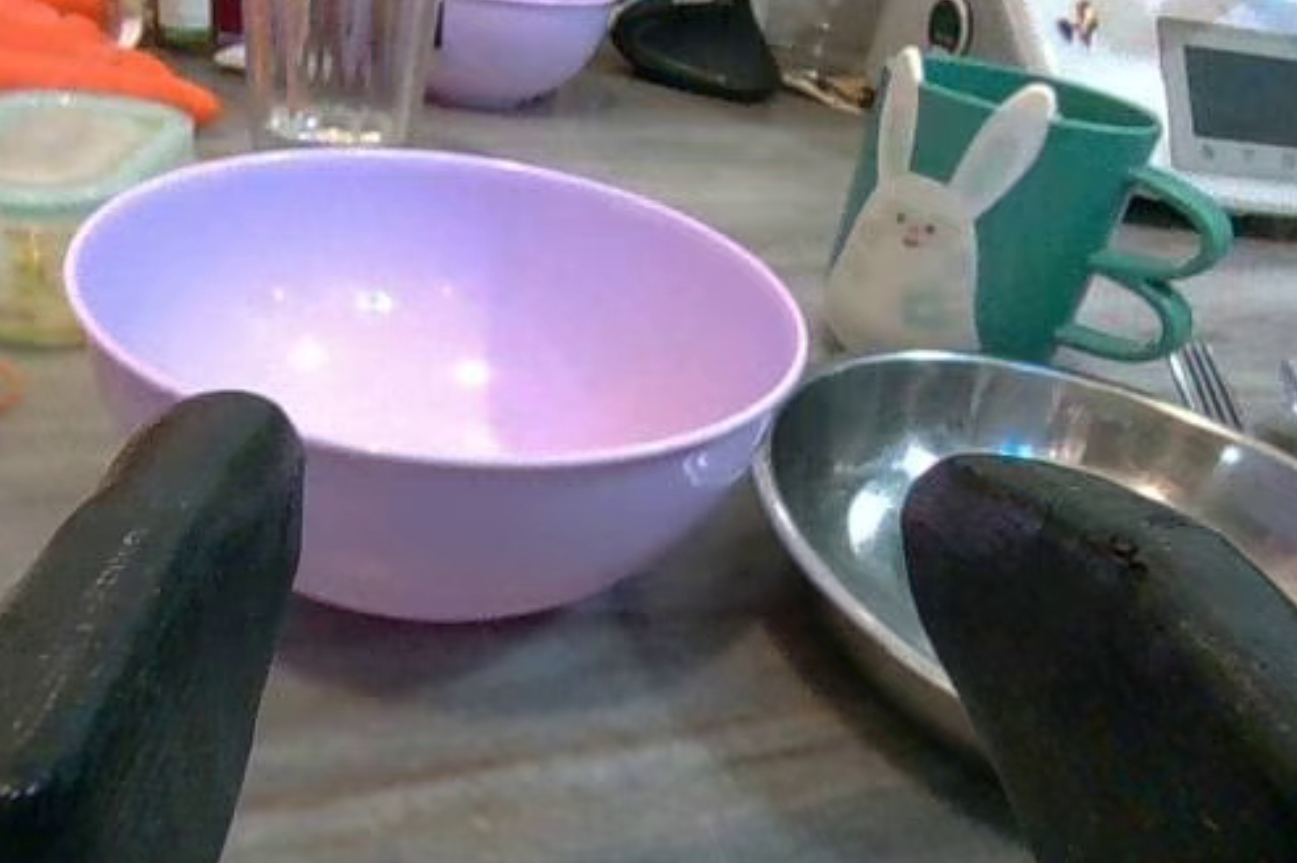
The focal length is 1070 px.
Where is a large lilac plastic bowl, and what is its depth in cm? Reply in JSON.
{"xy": [448, 367], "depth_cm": 26.2}
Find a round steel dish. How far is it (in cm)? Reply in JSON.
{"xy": [856, 469], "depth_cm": 25.4}
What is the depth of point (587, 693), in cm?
20.3
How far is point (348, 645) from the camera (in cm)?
20.5
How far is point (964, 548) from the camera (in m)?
0.094
